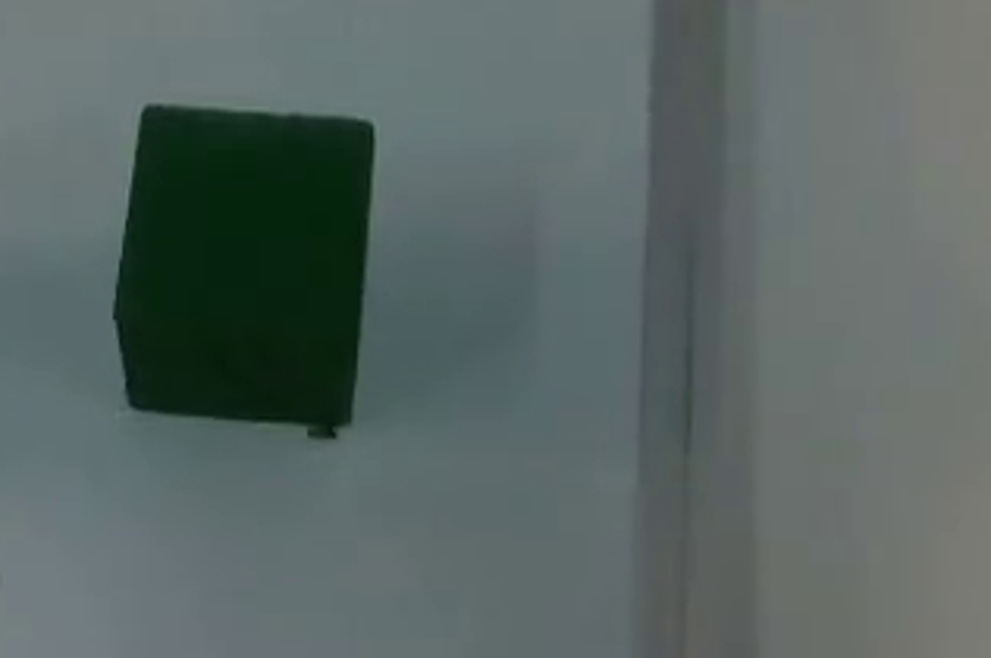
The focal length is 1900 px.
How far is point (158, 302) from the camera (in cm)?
37.5
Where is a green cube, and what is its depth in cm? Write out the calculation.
Pixel: (246, 224)
Endpoints: (230, 417), (255, 114)
Size in the image = sqrt((255 - 230)^2 + (417 - 114)^2) = 304 px
Real size: about 6.5 cm
Distance = focal length * real size / size in the image = 1900 * 6.5 / 304 = 40.6 cm
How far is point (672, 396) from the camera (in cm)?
41.8
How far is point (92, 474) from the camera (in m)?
0.414
